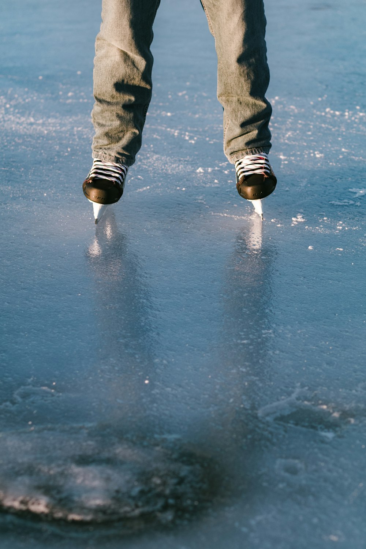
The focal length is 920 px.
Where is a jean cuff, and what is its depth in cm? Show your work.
Pixel: (112, 158)
Opposite edges: (92, 153), (134, 163)
Apparent span = sqrt((134 - 92)**2 + (163 - 153)**2) = 43 px
Real span ~ 11.1 cm
Depth = focal length * real span / apparent span = 920 * 11.1 / 43 = 237.5 cm
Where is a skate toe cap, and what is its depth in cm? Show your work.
Pixel: (102, 191)
Opposite edges: (83, 186), (121, 195)
Apparent span = sqrt((121 - 83)**2 + (195 - 186)**2) = 39 px
Real span ~ 9.9 cm
Depth = focal length * real span / apparent span = 920 * 9.9 / 39 = 233.5 cm
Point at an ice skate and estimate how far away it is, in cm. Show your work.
Pixel: (255, 179)
Opposite edges: (252, 154), (261, 218)
Apparent span = sqrt((261 - 252)**2 + (218 - 154)**2) = 65 px
Real span ~ 16.4 cm
Depth = focal length * real span / apparent span = 920 * 16.4 / 65 = 232.1 cm
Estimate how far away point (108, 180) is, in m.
2.325
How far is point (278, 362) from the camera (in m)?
1.855
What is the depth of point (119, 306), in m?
2.020
